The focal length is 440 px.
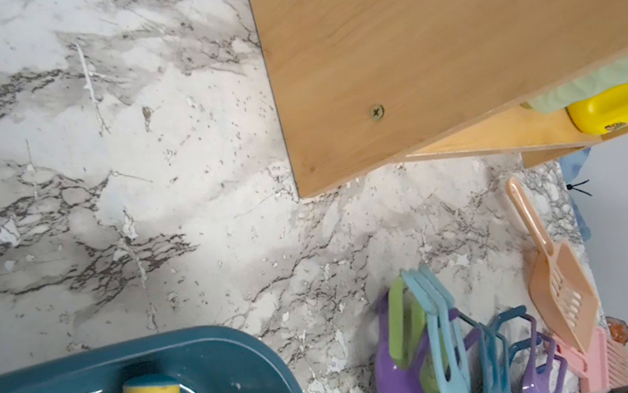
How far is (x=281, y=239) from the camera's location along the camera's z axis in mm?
285

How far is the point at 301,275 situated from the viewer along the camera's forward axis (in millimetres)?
288

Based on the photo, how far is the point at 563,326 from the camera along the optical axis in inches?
19.00

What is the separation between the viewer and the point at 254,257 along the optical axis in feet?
0.877

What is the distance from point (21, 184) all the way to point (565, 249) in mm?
531

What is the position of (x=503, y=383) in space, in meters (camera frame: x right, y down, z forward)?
(0.149, 0.141, 0.361)

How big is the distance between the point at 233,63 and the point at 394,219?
0.170 meters

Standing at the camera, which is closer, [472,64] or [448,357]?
[472,64]

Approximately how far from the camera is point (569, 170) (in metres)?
0.675

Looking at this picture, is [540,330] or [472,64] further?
[540,330]

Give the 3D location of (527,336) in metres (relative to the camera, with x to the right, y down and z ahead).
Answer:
(0.211, 0.134, 0.461)

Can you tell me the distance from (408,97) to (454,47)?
0.030 m

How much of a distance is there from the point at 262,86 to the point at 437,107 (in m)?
0.123

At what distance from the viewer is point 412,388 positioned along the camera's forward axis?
29.0 cm

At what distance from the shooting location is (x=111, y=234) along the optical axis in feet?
0.695

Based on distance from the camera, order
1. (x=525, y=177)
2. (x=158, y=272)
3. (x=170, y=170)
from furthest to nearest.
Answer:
1. (x=525, y=177)
2. (x=170, y=170)
3. (x=158, y=272)

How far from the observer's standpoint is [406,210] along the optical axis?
0.385 m

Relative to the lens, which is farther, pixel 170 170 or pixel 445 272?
pixel 445 272

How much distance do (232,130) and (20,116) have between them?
0.120 m

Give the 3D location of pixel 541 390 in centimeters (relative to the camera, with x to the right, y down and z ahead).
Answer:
(20.2, 16.4, 40.8)

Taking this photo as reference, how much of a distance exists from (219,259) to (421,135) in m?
0.127

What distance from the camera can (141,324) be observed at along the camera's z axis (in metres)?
0.208

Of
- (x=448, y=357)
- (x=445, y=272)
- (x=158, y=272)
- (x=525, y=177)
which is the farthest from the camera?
(x=525, y=177)
